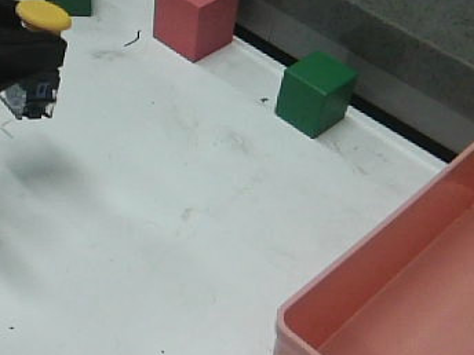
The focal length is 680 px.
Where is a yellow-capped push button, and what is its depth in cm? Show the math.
Pixel: (42, 15)
Endpoints: (17, 11), (71, 21)
Size in pixels = √((71 - 17)² + (21 - 11)²) = 55 px
True size ≈ 3.8 cm
Distance = focal length × true size / size in pixels = 680 × 3.8 / 55 = 47.0 cm
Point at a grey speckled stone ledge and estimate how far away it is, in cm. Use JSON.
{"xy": [448, 43], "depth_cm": 56.4}
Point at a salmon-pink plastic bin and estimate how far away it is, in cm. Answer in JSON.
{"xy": [458, 322], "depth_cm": 50.1}
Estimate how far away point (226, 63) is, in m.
0.685
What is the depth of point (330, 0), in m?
0.608
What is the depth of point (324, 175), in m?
0.595
